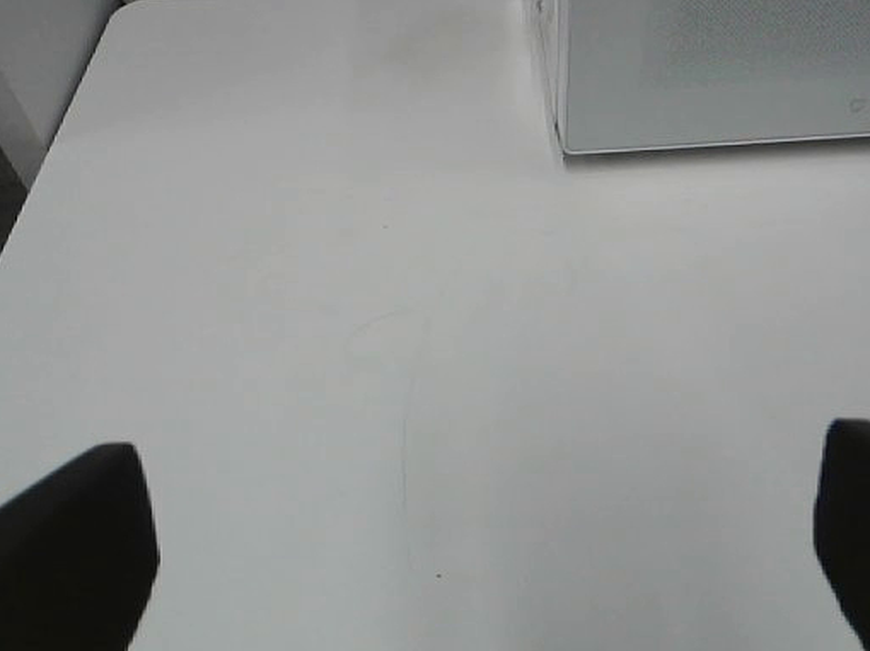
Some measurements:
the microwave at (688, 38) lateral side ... right
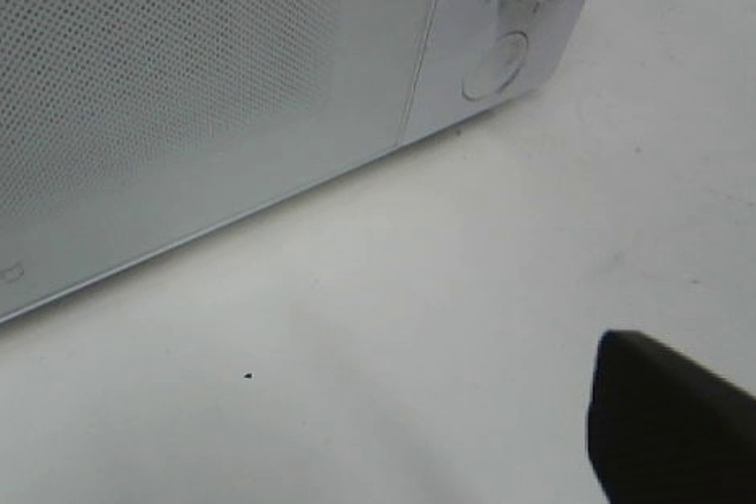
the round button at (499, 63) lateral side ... right
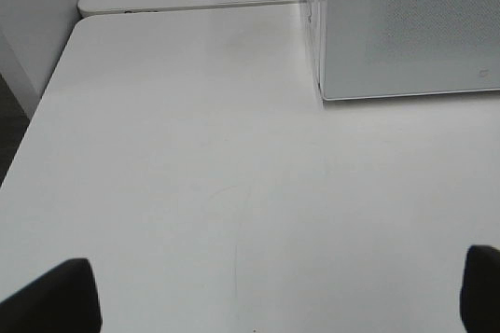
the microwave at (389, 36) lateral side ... right
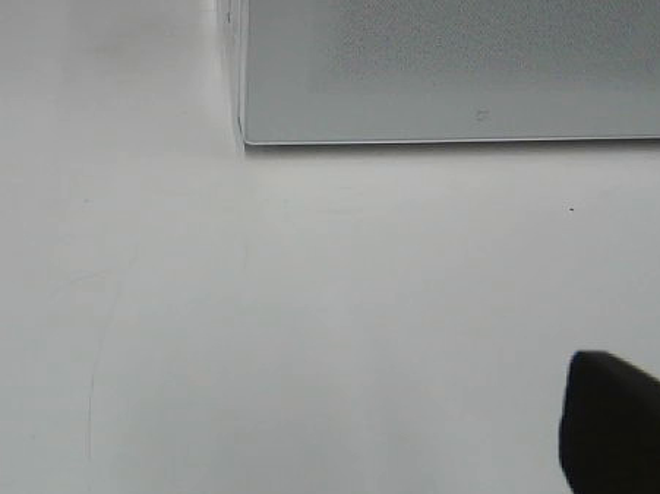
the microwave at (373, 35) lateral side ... right
